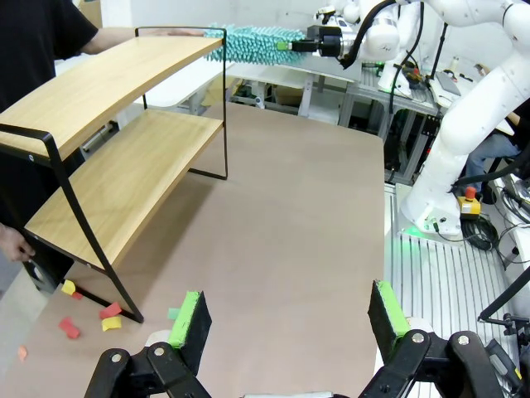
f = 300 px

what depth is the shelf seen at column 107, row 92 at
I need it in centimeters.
Roughly 30.5 centimeters.
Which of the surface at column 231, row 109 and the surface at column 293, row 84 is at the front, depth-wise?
The surface at column 231, row 109.
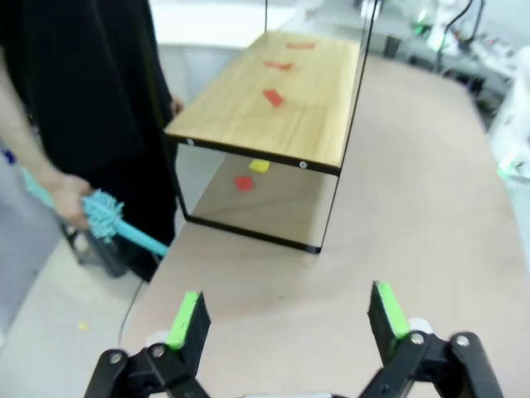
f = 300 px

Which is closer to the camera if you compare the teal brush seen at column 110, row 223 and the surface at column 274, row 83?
The surface at column 274, row 83.
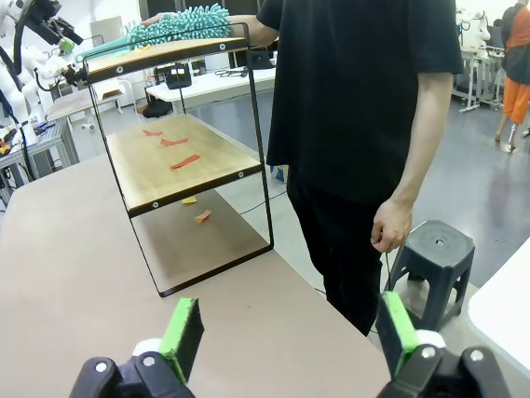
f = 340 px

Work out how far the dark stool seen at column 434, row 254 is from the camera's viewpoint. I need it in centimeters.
Roughly 107.9 centimeters.
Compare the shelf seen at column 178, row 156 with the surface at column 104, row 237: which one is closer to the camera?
The shelf seen at column 178, row 156.
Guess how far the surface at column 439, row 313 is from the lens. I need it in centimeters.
Roughly 106.3 centimeters.
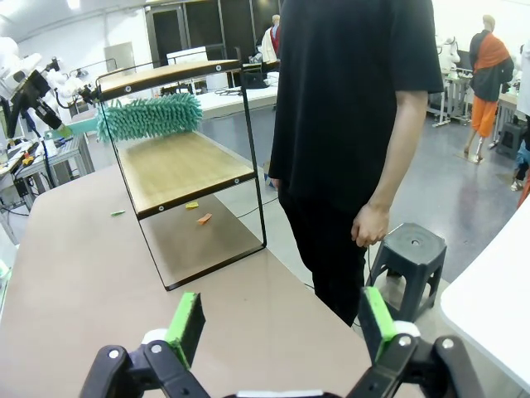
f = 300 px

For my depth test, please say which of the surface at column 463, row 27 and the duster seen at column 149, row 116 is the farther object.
The surface at column 463, row 27.
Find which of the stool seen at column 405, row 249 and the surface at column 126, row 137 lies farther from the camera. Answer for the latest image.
The stool seen at column 405, row 249.
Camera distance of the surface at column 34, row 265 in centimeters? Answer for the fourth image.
Roughly 57.9 centimeters.
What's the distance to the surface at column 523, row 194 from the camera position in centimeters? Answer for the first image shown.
Roughly 83.6 centimeters.
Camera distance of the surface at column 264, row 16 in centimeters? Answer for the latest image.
Roughly 662.9 centimeters.
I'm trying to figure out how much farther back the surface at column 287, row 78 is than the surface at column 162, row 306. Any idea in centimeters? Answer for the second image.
Roughly 5.8 centimeters.
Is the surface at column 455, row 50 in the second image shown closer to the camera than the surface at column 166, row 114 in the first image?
No.
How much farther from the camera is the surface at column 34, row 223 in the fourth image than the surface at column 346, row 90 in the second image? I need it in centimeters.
36.7 centimeters.
